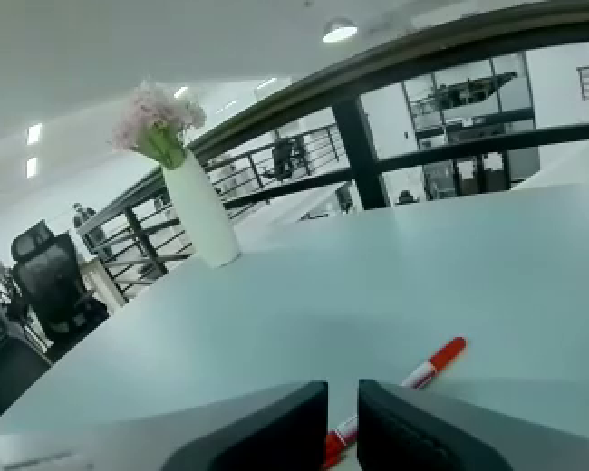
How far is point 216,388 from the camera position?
213mm

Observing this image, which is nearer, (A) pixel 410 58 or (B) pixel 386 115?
(A) pixel 410 58

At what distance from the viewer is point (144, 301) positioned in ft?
1.618

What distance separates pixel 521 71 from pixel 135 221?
8151mm

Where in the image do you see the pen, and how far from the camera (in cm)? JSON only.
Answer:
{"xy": [424, 366], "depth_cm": 14.2}

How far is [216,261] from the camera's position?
47.2cm

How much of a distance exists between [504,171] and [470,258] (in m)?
7.883

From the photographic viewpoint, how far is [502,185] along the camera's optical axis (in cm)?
609.8

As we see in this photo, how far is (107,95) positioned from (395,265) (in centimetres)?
372.9

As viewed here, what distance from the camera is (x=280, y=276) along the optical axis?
360 mm

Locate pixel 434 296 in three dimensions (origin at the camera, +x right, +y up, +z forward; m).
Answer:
(0.116, -0.051, 0.206)

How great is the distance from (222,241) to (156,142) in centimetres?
18.4

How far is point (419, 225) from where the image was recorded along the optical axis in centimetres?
33.3

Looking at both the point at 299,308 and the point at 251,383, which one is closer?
the point at 251,383

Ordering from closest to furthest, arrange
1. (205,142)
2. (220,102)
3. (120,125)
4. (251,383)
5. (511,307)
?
(511,307) < (251,383) < (120,125) < (205,142) < (220,102)

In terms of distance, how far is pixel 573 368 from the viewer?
0.094 meters

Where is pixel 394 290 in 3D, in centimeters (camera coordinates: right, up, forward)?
(9.1, -5.1, 23.7)

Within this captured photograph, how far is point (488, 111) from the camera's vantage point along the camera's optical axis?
575.2 cm
